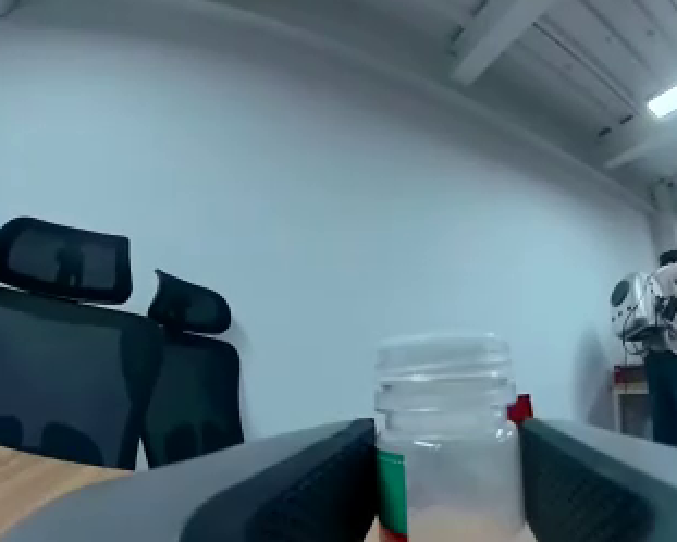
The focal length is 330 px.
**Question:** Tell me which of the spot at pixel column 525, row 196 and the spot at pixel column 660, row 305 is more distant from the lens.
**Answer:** the spot at pixel column 525, row 196

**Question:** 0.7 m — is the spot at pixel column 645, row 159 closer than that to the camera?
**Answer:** no

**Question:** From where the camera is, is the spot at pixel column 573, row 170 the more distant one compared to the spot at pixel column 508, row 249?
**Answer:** yes

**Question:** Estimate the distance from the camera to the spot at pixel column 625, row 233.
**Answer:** around 1.67 m

